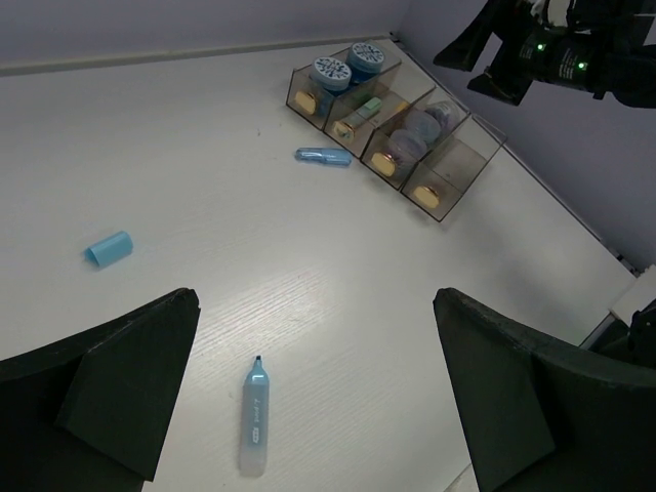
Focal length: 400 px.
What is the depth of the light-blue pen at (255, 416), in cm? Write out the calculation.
True span ≈ 2.3 cm
Edge pixels: (242, 415), (268, 417)
Span in the image = √((268 − 242)² + (417 − 415)²) = 26 px
Distance from the camera = focal length × true span ÷ span in the image = 400 × 2.3 ÷ 26 = 35.4 cm
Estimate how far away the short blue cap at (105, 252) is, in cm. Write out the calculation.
True span ≈ 4.7 cm
Edge pixels: (88, 261), (131, 239)
Span in the image = √((131 − 88)² + (261 − 239)²) = 48 px
Distance from the camera = focal length × true span ÷ span in the image = 400 × 4.7 ÷ 48 = 39.2 cm
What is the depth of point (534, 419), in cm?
7.8
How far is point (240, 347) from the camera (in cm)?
40.6
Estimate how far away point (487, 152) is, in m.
0.732
